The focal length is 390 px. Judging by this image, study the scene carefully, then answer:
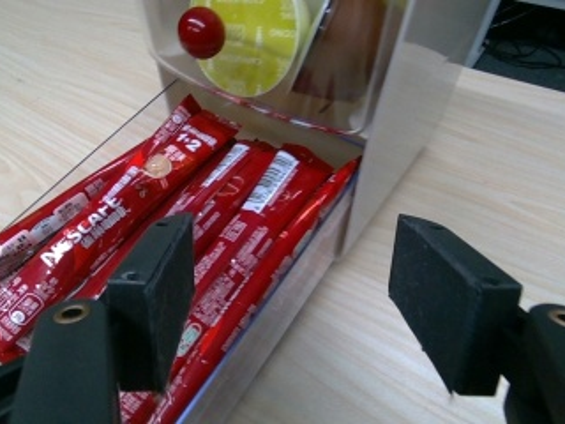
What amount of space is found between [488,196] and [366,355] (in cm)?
15.0

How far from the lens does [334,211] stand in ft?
0.546

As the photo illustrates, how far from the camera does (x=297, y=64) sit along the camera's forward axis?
0.148 meters

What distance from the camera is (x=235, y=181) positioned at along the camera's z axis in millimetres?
172

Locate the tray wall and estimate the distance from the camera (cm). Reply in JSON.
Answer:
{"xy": [297, 272], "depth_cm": 16.4}

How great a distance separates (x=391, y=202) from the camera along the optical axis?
0.271 m

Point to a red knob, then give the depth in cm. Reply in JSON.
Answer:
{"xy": [200, 32], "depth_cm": 13.2}

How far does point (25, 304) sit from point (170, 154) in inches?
3.50

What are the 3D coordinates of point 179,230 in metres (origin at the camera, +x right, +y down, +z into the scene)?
(-0.025, 0.004, 0.089)

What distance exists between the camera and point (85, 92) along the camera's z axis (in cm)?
35.0

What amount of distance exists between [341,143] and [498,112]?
239 mm

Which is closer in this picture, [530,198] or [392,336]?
[392,336]

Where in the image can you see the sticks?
(147, 219)

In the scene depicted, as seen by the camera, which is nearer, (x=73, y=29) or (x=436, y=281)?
(x=436, y=281)

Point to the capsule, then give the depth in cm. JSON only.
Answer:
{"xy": [262, 41], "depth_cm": 15.0}

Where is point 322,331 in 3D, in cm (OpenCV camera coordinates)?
(2.1, 6.4, 20.9)

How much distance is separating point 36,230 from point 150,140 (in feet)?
0.228

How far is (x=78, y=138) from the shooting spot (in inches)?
12.11

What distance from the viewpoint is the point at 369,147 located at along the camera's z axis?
157mm

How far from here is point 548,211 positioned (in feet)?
0.885

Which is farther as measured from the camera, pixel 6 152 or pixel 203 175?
pixel 6 152
